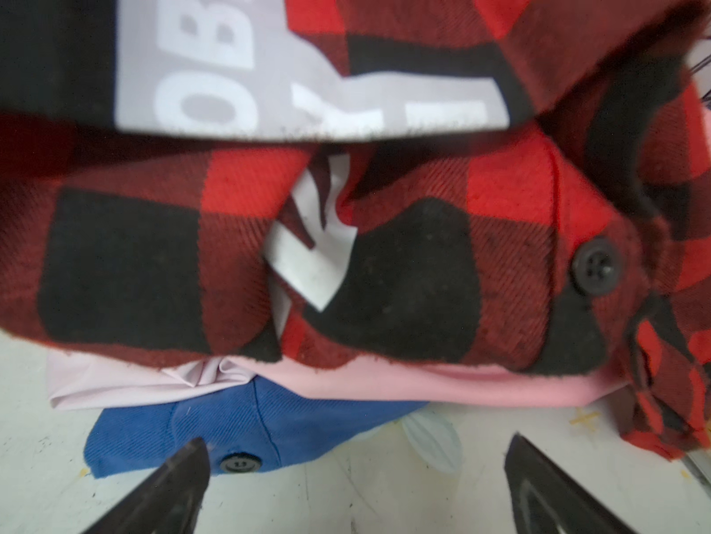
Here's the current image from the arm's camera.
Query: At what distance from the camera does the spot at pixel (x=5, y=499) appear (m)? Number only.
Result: 0.156
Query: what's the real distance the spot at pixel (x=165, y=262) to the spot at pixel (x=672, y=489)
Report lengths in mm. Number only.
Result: 276
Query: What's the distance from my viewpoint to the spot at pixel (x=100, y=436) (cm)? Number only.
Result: 14.8
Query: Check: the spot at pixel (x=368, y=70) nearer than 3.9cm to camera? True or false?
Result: False.
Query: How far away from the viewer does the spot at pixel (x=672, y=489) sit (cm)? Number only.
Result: 16.7
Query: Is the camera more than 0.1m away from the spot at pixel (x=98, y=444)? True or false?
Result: True.
